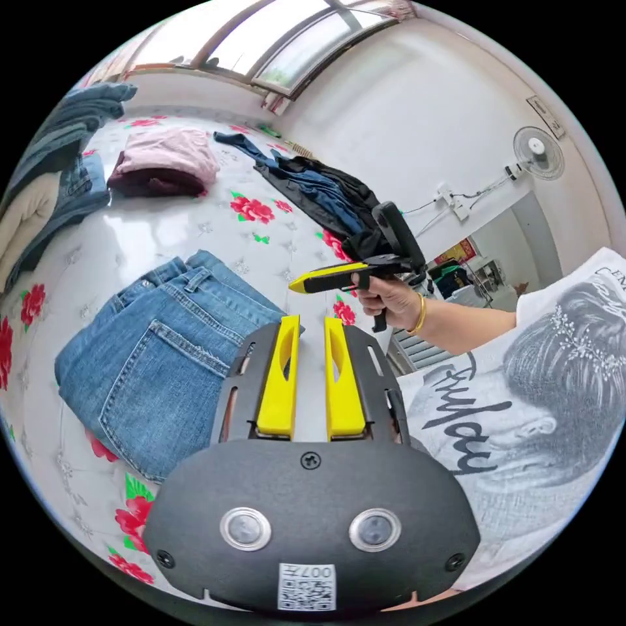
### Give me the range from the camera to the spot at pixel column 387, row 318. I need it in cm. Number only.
30

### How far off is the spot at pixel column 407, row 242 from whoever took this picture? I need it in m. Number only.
0.23

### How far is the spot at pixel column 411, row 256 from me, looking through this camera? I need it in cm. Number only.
24

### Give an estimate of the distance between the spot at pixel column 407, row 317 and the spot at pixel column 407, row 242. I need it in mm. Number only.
119

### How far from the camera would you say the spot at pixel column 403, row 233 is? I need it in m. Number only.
0.23

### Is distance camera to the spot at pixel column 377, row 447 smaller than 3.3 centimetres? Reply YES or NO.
NO

